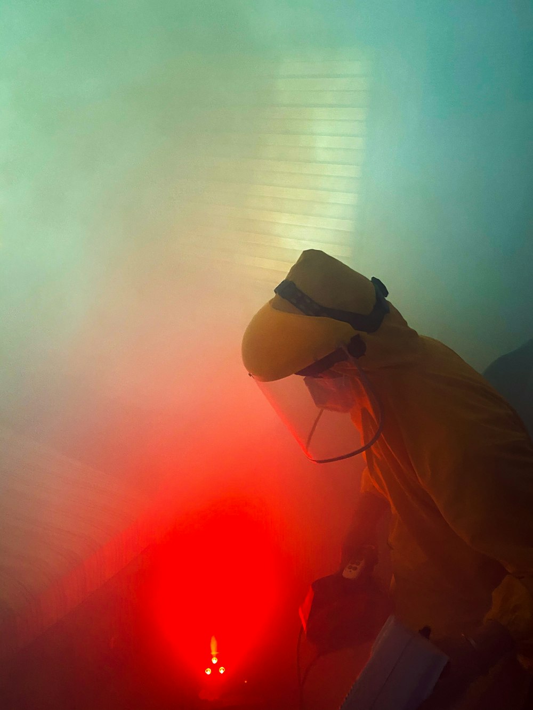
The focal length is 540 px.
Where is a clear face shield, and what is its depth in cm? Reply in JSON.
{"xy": [328, 408], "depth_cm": 107.9}
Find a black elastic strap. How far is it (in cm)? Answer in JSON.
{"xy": [336, 313], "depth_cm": 93.1}
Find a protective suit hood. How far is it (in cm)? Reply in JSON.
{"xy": [322, 334], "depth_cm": 88.8}
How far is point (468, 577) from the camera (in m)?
1.004
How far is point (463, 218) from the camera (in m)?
1.131
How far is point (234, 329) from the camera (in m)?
1.475
